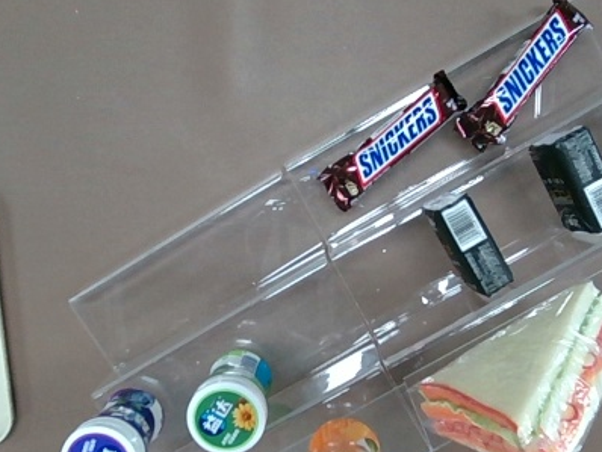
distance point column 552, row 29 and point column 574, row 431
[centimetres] 33.8
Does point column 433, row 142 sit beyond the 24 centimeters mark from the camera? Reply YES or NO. YES
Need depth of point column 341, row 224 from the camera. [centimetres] 55.5
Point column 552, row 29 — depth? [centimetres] 49.6
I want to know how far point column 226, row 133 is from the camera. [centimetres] 55.6
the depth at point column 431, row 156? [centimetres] 54.5
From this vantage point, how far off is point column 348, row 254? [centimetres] 55.6
